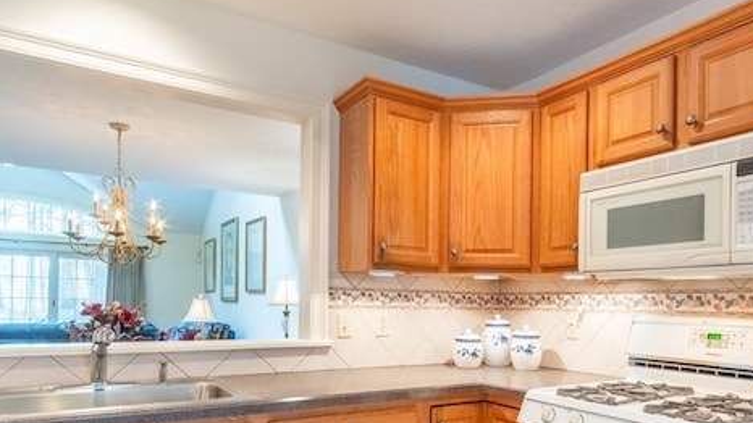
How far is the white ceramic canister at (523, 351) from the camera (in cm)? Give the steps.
Opposite edges: (525, 325), (525, 370)
Actual span ≈ 20.5 cm
Apparent span = 370 - 325 = 45 px
Focal length ≈ 560 px
Distance = focal length × actual span / apparent span = 560 × 20.5 / 45 = 255.1 cm
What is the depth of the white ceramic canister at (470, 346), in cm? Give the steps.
Opposite edges: (468, 329), (468, 368)
Actual span ≈ 18.1 cm
Apparent span = 368 - 329 = 39 px
Distance = focal length × actual span / apparent span = 560 × 18.1 / 39 = 259.9 cm
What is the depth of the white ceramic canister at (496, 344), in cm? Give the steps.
Opposite edges: (498, 314), (495, 367)
Actual span ≈ 24.7 cm
Apparent span = √((498 - 495)² + (367 - 314)²) = 53 px
Distance = focal length × actual span / apparent span = 560 × 24.7 / 53 = 261.0 cm
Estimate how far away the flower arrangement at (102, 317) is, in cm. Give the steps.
Opposite edges: (71, 323), (142, 323)
Actual span ≈ 28.3 cm
Apparent span = 142 - 71 = 71 px
Distance = focal length × actual span / apparent span = 560 × 28.3 / 71 = 223.2 cm
